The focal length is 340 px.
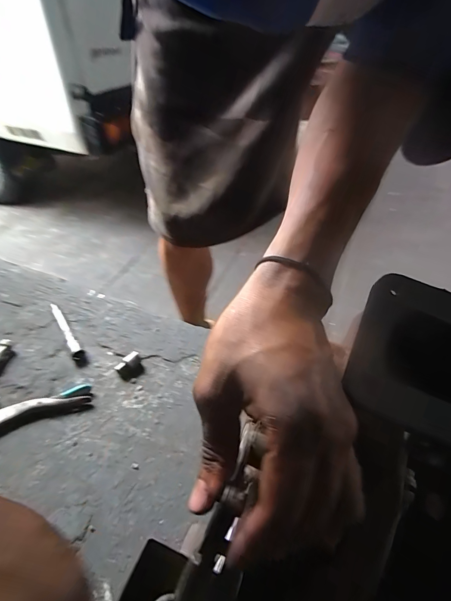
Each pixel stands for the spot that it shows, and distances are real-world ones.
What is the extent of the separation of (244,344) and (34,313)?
51.8cm

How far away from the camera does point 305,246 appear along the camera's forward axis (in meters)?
0.206

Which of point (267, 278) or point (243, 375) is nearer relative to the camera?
point (243, 375)

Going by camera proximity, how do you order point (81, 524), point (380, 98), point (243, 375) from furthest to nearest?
point (81, 524), point (380, 98), point (243, 375)

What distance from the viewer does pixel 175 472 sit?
0.397 metres

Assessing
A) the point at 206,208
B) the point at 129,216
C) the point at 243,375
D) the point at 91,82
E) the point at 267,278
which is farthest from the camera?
the point at 129,216

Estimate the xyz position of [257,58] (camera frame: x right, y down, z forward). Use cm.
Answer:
(4.1, -31.2, 44.3)

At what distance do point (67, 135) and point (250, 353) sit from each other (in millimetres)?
1524

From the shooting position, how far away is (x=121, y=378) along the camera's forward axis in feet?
1.594

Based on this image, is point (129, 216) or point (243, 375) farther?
point (129, 216)

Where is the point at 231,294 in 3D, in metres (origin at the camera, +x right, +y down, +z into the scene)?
(0.025, -0.024, 1.400)

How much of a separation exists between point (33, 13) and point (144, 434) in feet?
4.349

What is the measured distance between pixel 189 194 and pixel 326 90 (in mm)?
273

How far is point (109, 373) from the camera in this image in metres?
0.491

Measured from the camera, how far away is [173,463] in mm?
404

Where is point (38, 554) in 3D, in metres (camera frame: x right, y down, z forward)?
(-0.055, 0.074, 0.096)

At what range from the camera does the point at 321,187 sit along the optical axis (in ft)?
0.762

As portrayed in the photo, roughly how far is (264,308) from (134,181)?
1.654 meters

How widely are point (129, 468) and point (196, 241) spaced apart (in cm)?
35.6

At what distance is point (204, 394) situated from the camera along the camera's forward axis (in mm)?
176

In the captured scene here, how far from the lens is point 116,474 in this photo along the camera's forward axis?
0.387 metres

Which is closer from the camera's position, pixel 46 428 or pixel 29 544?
pixel 29 544

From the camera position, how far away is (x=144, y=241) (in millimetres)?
1478
